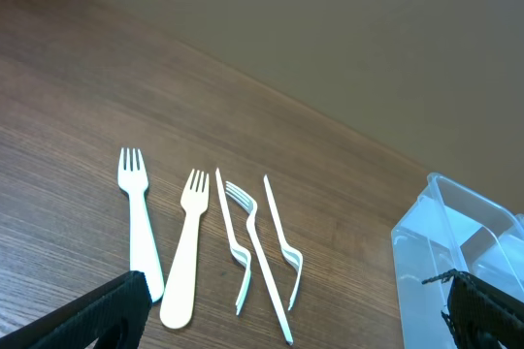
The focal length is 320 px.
Up or down, and how much, to bring the fingers in line with the utensil near (178,301) in the wrist camera picture?
Answer:
down by 4.5 inches
Is the white plastic fork near (240,252) right of the gripper or left of it?
Answer:
left
Is the utensil near (178,301) on the gripper's right or left side?
Answer:
left
